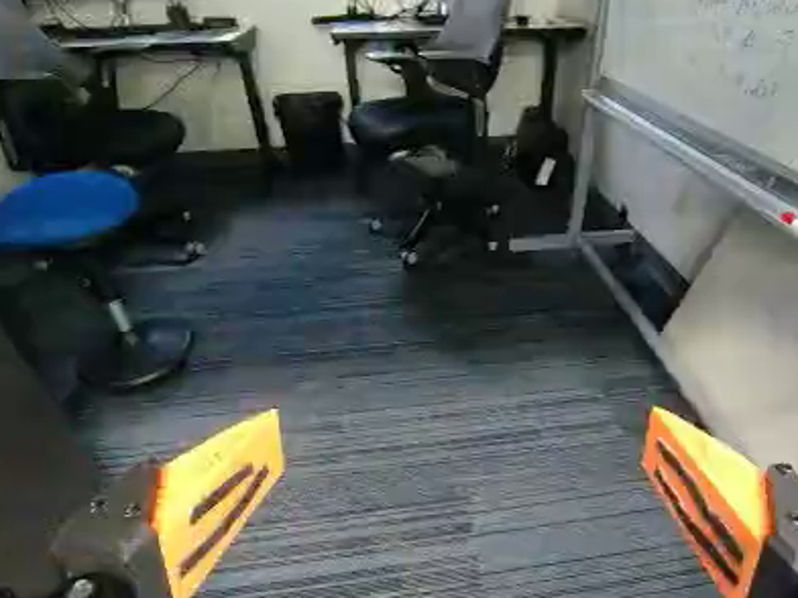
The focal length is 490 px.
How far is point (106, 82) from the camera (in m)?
1.993
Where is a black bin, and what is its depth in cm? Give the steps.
Position in the image: (308, 116)
Edges: (308, 94), (311, 174)
Size in the image = √((311 - 308)² + (174 - 94)²) = 80 px
Real size ≈ 42.6 cm
Distance = focal length · real size / size in the image = 490 · 42.6 / 80 = 260.9 cm
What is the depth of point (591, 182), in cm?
245.5
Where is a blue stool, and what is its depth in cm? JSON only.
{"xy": [55, 218], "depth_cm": 113.2}
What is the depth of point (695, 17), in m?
1.105
